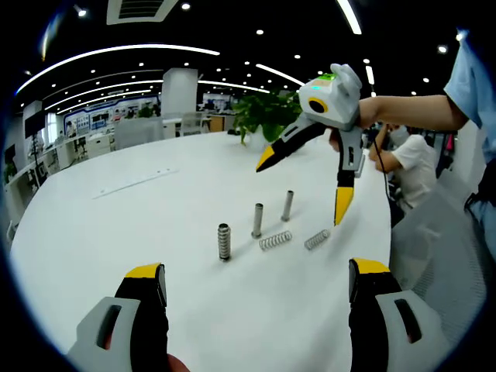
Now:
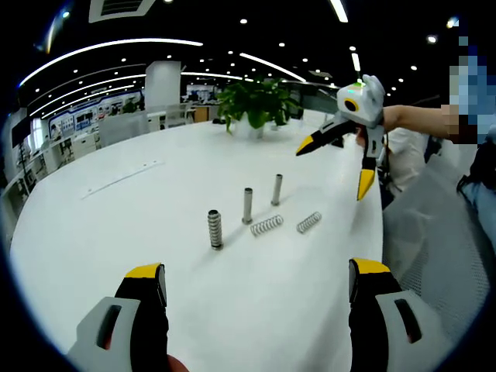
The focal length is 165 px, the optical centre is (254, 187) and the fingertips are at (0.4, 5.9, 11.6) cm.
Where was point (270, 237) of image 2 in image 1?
[278, 252]
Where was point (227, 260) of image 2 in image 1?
[235, 272]
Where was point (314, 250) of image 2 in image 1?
[321, 267]
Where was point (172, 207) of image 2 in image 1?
[183, 216]
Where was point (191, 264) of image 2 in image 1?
[198, 274]
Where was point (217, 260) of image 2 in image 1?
[225, 271]
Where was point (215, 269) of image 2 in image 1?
[223, 280]
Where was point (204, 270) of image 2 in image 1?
[212, 281]
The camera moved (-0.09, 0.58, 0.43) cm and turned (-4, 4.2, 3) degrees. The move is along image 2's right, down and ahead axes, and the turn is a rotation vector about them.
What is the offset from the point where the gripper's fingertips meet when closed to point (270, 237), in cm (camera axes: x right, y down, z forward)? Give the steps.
Match in image 1: (278, 252)
Lens distortion: small
Corrected for the turn = (278, 252) rotated by (4, -4.2, -3) degrees = (268, 238)
Disparity in x = 268 − 270 = -2 px, too small to triangulate
Depth by eye ≈ 23.5 cm
Right of the camera ≈ 2.4 cm
Down from the camera ≈ 7.3 cm
From the fingertips = (right, down, depth) − fingertips = (2.4, 7.3, 23.5) − (0.4, 5.9, 11.6) = (2.0, 1.4, 11.9) cm
Between the fingers? no
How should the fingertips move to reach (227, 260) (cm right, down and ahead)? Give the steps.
Match in image 1: (235, 272)
Lens distortion: small
Corrected for the turn = (235, 272) rotated by (4, -4.2, -3) degrees = (228, 260)
Disparity in x = 228 − 227 = 1 px, too small to triangulate
Depth by eye ≈ 19.4 cm
Right of the camera ≈ -3.5 cm
Down from the camera ≈ 9.2 cm
From the fingertips = (right, down, depth) − fingertips = (-3.5, 9.2, 19.4) − (0.4, 5.9, 11.6) = (-3.9, 3.3, 7.8) cm
Between the fingers? no
